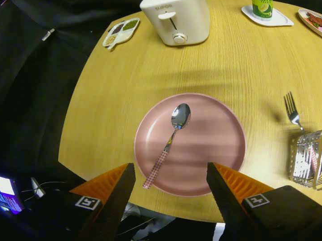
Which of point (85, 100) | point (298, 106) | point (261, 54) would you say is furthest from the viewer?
point (85, 100)

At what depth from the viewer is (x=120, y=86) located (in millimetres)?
369

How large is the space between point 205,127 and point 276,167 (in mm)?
157

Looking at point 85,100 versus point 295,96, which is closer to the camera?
point 295,96

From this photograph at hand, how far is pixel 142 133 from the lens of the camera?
282 millimetres

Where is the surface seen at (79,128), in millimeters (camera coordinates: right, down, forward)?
(-247, 30, 399)

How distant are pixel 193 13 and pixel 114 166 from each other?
0.414 metres

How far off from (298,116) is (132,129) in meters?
0.311

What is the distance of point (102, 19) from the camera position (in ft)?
1.911

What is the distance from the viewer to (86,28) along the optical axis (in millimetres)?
625

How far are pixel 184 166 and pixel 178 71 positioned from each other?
0.227m

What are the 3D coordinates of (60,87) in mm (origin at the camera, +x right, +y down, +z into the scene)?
(-599, -207, 708)

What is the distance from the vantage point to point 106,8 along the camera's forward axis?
50.2cm

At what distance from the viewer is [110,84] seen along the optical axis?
391 millimetres

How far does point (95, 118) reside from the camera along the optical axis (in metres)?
0.376

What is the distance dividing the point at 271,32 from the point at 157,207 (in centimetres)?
55.0

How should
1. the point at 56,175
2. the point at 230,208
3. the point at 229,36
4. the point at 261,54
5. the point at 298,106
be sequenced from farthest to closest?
the point at 56,175
the point at 229,36
the point at 261,54
the point at 298,106
the point at 230,208

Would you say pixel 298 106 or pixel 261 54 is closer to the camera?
pixel 298 106

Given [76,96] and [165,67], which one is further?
[76,96]

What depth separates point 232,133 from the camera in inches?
8.82

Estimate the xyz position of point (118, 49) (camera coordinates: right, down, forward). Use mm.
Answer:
(-151, -278, 441)

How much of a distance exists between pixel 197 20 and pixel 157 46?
16.1 cm

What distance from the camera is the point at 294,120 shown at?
0.493 feet
